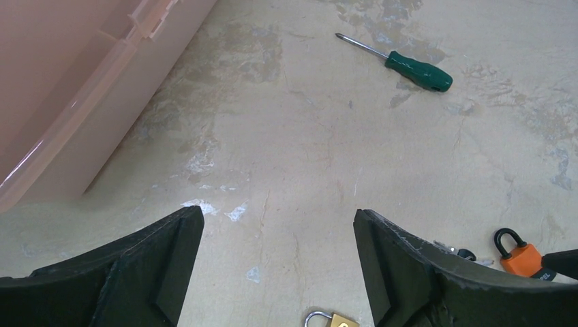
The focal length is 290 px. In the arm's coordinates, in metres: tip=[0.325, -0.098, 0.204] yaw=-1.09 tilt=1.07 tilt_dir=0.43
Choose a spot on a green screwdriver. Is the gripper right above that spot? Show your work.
Green screwdriver: at (426, 75)
Where the gripper would land: (269, 224)
Offset right in the image ≈ 0.192 m
Offset up in the image ≈ 0.185 m
Image right, in the arm's axes = (cos(yaw), sin(yaw)) = (cos(-1.09), sin(-1.09)) = (0.462, -0.887)
Image up, in the arm's axes = (-sin(yaw), cos(yaw)) = (0.887, 0.462)
Move = offset right · image right + offset up · image up = 0.192 · (0.462, -0.887) + 0.185 · (0.887, 0.462) = (0.253, -0.085) m
New position = tip + move = (0.325, -0.098) + (0.253, -0.085) = (0.578, -0.183) m
Distance to move = √(0.253² + (-0.085)²) = 0.267 m
Lined up (within 0.02 m)? 0.267 ≥ 0.02, so no
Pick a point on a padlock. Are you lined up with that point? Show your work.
Padlock: at (521, 261)
Where the gripper would land: (269, 224)
Offset right in the image ≈ 0.295 m
Offset up in the image ≈ -0.041 m
Image right, in the arm's axes = (cos(yaw), sin(yaw)) = (cos(-1.09), sin(-1.09)) = (0.462, -0.887)
Image up, in the arm's axes = (-sin(yaw), cos(yaw)) = (0.887, 0.462)
Move = offset right · image right + offset up · image up = 0.295 · (0.462, -0.887) + (-0.041) · (0.887, 0.462) = (0.100, -0.281) m
New position = tip + move = (0.325, -0.098) + (0.100, -0.281) = (0.425, -0.379) m
Distance to move = √(0.100² + (-0.281)²) = 0.298 m
Lined up (within 0.02 m)? 0.298 ≥ 0.02, so no
